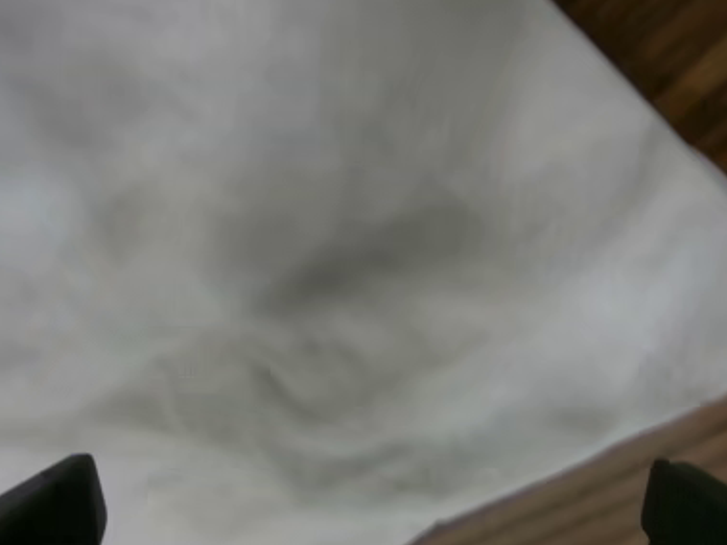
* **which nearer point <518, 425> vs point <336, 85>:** point <336, 85>
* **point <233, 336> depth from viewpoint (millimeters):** 120
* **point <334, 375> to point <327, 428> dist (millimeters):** 16
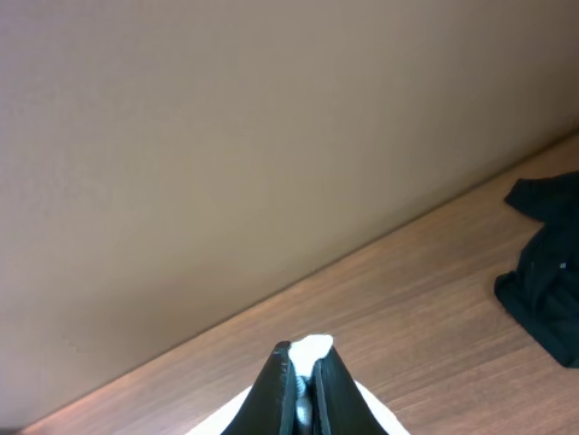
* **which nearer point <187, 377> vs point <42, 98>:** point <42, 98>
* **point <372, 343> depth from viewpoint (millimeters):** 552
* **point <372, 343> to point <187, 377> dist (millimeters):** 319
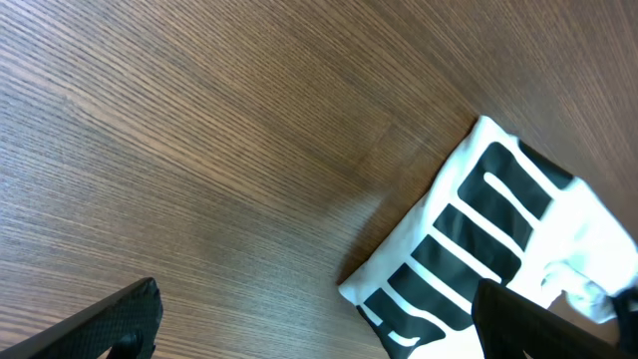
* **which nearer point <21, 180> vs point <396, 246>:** point <21, 180>
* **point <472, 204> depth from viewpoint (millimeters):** 239
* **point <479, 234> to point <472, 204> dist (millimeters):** 24
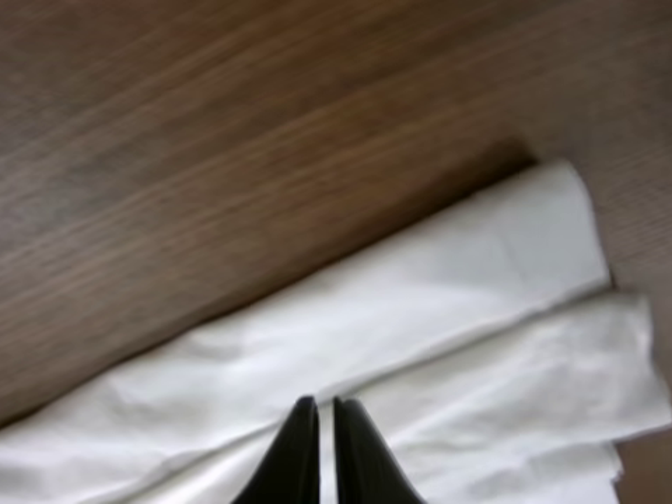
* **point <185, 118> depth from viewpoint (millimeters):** 126
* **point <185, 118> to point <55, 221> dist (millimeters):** 53
